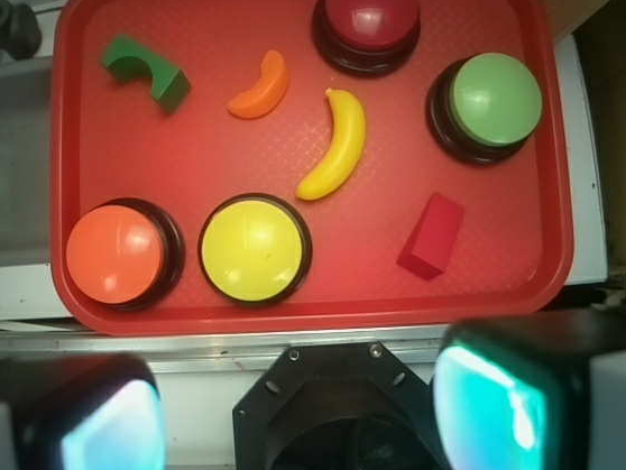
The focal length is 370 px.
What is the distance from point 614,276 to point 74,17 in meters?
0.510

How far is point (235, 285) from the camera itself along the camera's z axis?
253 millimetres

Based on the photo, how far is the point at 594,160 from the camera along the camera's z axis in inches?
12.23

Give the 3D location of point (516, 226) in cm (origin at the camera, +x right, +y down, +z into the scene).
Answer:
(16.7, -0.8, 30.1)

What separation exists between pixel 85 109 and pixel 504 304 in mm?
374

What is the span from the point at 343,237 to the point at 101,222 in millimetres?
180

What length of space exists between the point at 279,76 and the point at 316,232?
0.126m

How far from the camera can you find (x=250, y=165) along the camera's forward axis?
0.297 m

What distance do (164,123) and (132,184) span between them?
56mm

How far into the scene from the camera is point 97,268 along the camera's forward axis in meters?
0.252

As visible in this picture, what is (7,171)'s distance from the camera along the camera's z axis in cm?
32.4

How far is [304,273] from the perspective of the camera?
0.893 ft

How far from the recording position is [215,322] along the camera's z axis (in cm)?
27.5

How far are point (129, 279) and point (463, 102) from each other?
27.4 centimetres

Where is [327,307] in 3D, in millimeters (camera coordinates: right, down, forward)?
(11, 56, 285)

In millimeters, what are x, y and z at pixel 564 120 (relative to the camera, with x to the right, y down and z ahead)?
(218, -100, 313)

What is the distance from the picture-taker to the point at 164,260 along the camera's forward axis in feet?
0.855

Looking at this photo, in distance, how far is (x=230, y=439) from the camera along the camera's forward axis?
0.917 feet
